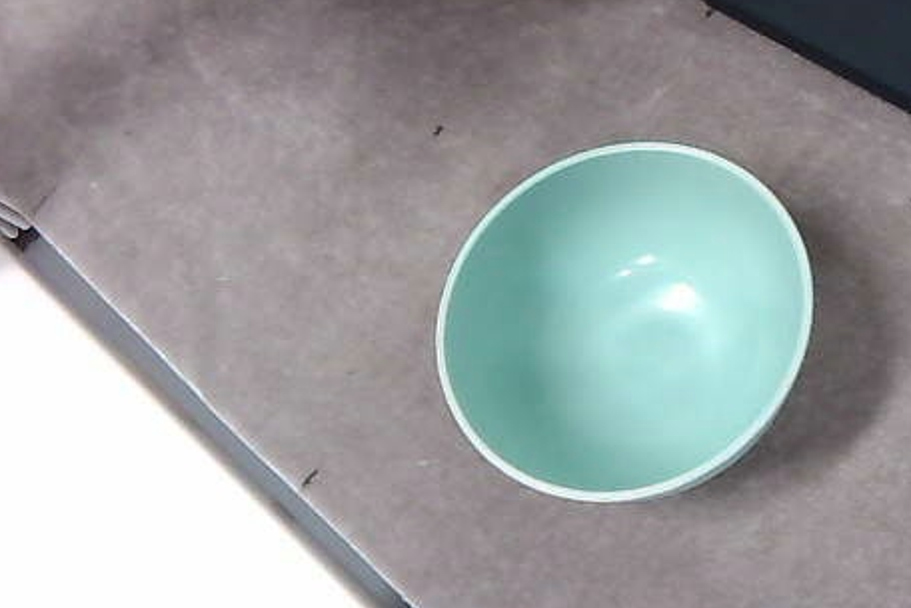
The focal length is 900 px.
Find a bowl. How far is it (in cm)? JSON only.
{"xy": [626, 317], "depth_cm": 33.6}
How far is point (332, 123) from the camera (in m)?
0.41
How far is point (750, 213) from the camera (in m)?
0.30
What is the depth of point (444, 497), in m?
0.34
